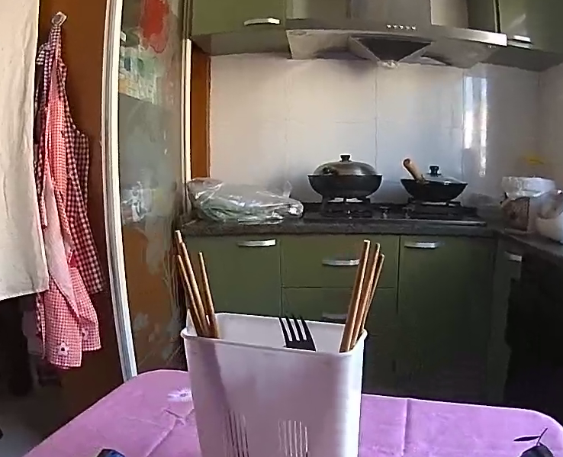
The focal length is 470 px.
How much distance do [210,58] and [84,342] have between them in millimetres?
1614

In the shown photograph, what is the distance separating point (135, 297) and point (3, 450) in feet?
3.09

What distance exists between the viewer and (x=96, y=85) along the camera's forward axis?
1291 millimetres

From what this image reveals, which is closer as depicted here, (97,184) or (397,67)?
(97,184)

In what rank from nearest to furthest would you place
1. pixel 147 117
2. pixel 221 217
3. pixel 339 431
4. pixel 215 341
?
pixel 339 431, pixel 215 341, pixel 147 117, pixel 221 217

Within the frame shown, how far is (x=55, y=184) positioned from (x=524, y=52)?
198.4 centimetres

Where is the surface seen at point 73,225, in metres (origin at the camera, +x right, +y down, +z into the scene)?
(-0.623, -0.032, 1.323)

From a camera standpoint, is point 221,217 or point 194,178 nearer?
point 221,217

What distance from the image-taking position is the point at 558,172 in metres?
2.03

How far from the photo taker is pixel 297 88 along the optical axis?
2.31 meters

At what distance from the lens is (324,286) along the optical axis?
1.86 metres

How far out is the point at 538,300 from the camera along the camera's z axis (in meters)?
1.32

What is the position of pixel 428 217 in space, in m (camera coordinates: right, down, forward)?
(0.607, -0.057, 1.903)

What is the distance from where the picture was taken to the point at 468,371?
186.5cm

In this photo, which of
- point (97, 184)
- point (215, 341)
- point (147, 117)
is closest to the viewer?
point (215, 341)

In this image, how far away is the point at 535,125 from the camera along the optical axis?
2.23 meters

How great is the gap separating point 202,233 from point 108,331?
0.65m

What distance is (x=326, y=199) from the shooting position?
6.848 ft

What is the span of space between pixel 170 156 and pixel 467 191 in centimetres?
145.2

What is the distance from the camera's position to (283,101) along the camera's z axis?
2.33 m

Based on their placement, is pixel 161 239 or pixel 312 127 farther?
pixel 312 127

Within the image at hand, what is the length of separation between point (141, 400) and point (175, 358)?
1304 millimetres

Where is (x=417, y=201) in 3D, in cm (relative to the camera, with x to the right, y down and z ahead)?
(62.4, -13.7, 212.2)
